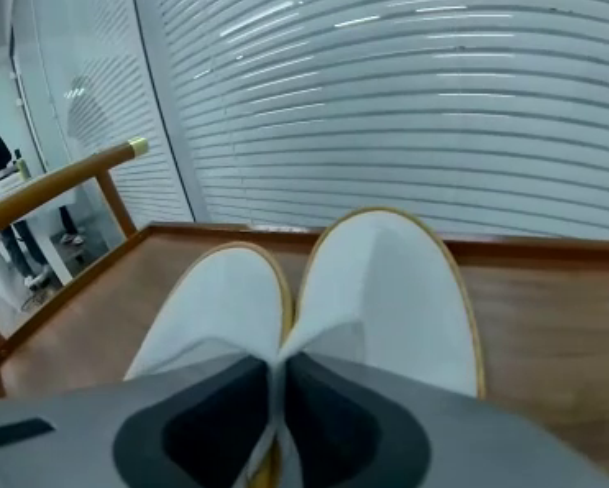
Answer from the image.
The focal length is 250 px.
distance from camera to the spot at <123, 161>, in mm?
That's 296 millimeters.
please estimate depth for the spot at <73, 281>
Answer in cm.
Roughly 23.8 centimeters from the viewpoint.
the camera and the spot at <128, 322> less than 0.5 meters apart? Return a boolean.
true
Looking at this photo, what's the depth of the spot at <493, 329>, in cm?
It's 13.8 centimeters away.
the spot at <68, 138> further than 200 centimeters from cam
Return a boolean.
false
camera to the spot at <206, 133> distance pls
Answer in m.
Looks like 0.453 meters.
